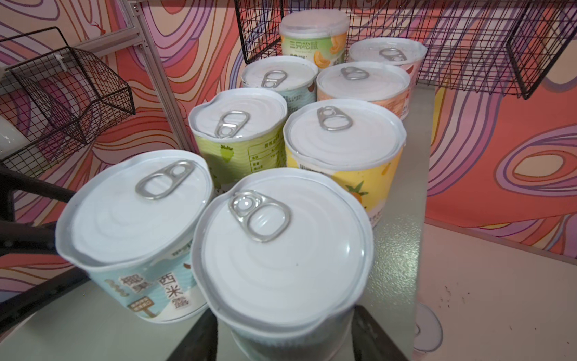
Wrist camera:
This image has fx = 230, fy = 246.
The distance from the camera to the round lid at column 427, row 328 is 377mm.
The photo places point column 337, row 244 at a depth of 92mm.
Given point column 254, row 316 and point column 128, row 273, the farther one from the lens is point column 128, row 273.
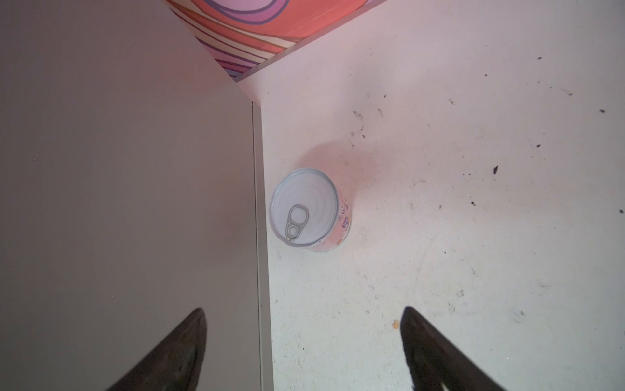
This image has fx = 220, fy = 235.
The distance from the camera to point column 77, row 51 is 139mm.
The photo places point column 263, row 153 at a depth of 334mm.
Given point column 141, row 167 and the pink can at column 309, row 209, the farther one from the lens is the pink can at column 309, row 209.
